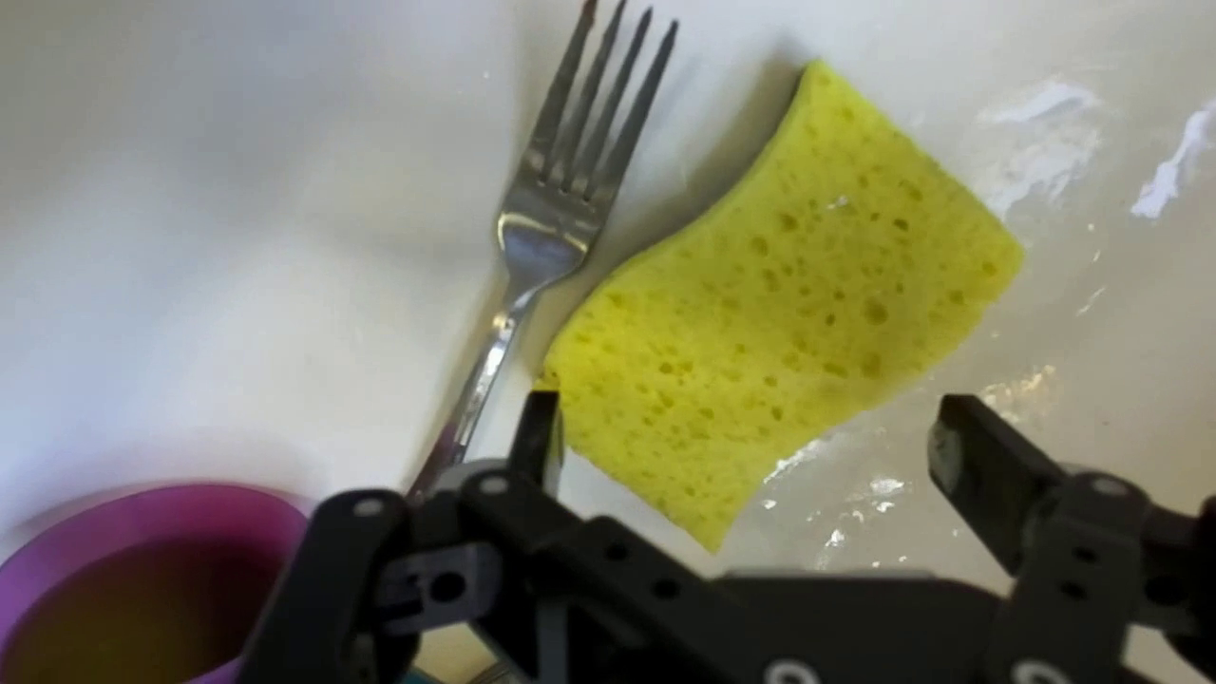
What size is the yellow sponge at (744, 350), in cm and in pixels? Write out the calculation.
True size ≈ 11.3 cm
Edges: (620, 482), (928, 158)
Size in the image = √((928 − 620)² + (482 − 158)²) = 447 px
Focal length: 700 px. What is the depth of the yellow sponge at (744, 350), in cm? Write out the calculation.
Depth = focal length × true size ÷ size in the image = 700 × 11.3 ÷ 447 = 17.7 cm
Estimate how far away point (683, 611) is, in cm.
8.0
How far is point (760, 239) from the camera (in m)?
0.170
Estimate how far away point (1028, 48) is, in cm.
17.4
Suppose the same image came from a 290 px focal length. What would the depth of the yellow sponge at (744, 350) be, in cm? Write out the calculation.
Depth = focal length × true size ÷ size in the image = 290 × 11.3 ÷ 447 = 7.3 cm
